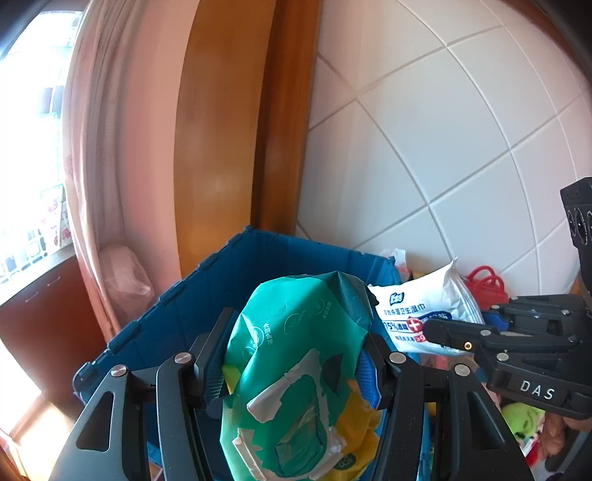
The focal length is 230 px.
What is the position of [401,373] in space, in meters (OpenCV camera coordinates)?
(0.038, 0.046, 0.066)

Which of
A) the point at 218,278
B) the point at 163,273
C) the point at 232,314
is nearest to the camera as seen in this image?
the point at 232,314

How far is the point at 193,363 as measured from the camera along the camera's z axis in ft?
0.228

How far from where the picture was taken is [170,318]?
1.022 feet

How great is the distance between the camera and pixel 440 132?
0.571 meters

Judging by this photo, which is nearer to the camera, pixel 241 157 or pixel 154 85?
pixel 241 157

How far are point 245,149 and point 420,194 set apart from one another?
556mm

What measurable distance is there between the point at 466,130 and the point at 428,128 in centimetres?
15.0

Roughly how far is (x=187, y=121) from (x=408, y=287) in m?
0.734

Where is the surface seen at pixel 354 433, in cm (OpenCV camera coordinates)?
(3.8, 12.0, 10.3)

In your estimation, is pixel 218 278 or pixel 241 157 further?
pixel 241 157

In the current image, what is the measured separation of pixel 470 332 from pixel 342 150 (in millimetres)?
670

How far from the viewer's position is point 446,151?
1.930ft

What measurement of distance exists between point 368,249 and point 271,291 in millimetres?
730

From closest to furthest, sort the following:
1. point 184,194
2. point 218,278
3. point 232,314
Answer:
1. point 232,314
2. point 218,278
3. point 184,194

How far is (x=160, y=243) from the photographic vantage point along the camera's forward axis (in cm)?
101.7

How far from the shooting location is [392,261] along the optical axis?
52.8cm

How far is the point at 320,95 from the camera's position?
2.054ft

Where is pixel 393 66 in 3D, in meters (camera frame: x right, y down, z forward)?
(0.311, -0.558, 0.530)

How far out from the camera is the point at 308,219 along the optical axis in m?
0.788

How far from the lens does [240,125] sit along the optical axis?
56.8cm

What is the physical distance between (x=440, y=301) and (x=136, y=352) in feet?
1.141

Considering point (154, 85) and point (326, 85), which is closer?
point (326, 85)
